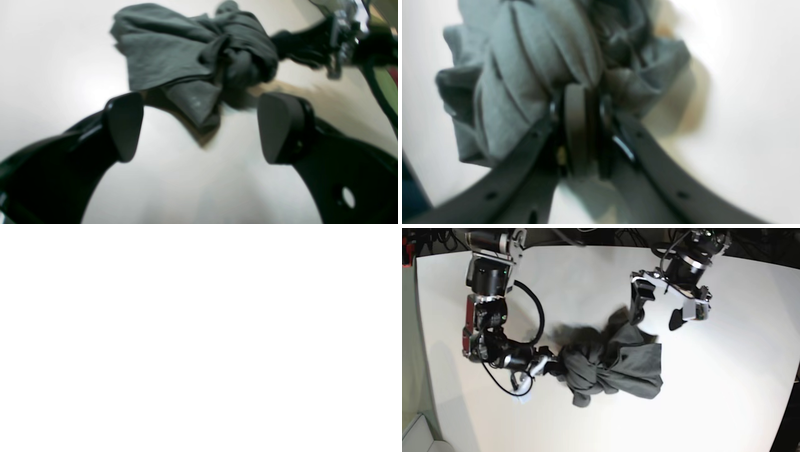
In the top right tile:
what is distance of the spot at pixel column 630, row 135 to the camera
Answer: 8.3 centimetres
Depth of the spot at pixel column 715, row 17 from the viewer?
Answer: 13.1 centimetres
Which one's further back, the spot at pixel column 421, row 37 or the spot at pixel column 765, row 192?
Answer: the spot at pixel column 421, row 37
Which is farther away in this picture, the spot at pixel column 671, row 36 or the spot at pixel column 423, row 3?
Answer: the spot at pixel column 423, row 3
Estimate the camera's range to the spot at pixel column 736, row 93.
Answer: 12.0 centimetres
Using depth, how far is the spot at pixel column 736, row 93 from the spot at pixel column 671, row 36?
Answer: 5.0 centimetres
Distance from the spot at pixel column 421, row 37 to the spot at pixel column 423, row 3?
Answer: 6.8 centimetres
